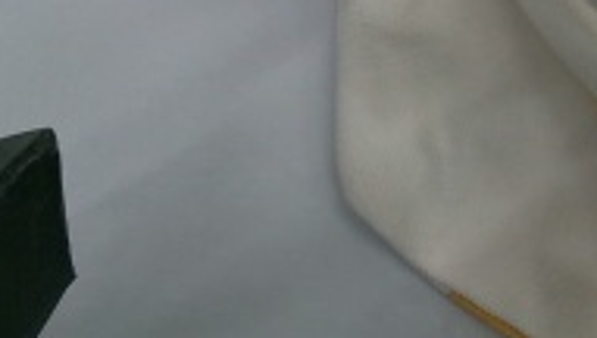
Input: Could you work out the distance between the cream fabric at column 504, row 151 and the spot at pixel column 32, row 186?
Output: 10.0 centimetres
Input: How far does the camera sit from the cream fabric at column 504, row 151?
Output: 14.7 centimetres
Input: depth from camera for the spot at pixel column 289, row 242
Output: 14.8 centimetres
